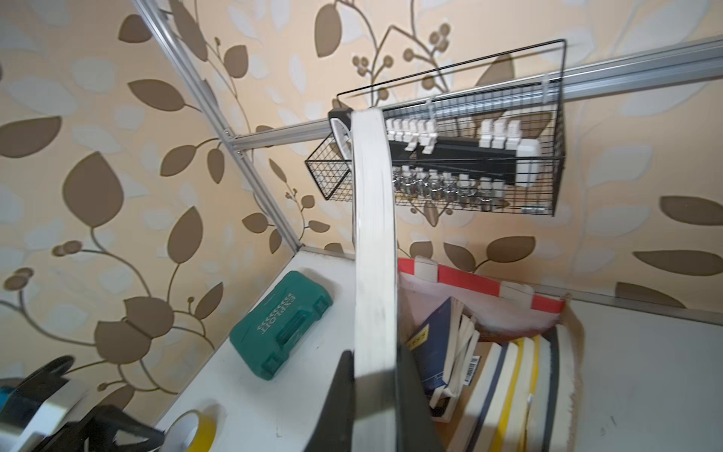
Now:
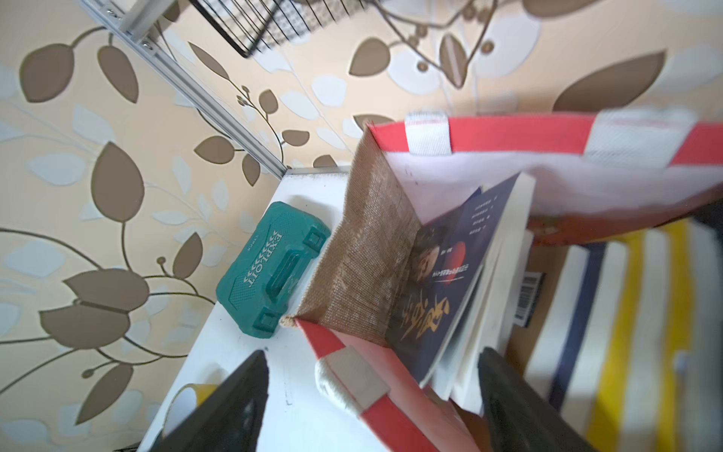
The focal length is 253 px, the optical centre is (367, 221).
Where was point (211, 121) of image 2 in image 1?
[260, 202]
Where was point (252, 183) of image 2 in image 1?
[272, 251]
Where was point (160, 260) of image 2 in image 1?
[190, 299]
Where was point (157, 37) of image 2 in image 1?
[248, 150]
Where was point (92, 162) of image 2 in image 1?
[177, 218]
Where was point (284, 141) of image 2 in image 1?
[308, 226]
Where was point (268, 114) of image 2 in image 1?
[304, 208]
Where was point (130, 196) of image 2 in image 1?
[191, 246]
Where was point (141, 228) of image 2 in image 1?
[188, 270]
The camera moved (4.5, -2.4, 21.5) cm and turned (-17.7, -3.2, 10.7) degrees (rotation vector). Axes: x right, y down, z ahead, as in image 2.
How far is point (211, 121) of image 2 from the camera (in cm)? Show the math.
Match in image 1: (260, 202)
Lens distortion: small
With the camera's turn undone = (260, 202) rotated by (17.7, 3.2, -10.7) degrees = (261, 141)
Shift in x = 261 - 211 = 50 px
Pixels from centre = 261 - 367 = -106 px
Depth = (focal length · move right - pixels from centre · move ahead) / shift = (253 · 4.5 - (-106) · 21.5) / 50 = (1138.5 - (-2279)) / 50 = 3417.5 / 50 = 68.3 cm
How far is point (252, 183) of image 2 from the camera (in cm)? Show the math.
Match in image 1: (272, 251)
Lens distortion: small
With the camera's turn undone = (272, 251) rotated by (17.7, 3.2, -10.7) degrees = (288, 188)
Shift in x = 288 - 252 = 36 px
Pixels from centre = 288 - 367 = -79 px
Depth = (focal length · move right - pixels from centre · move ahead) / shift = (253 · 4.5 - (-79) · 21.5) / 36 = (1138.5 - (-1698.5)) / 36 = 2837 / 36 = 78.8 cm
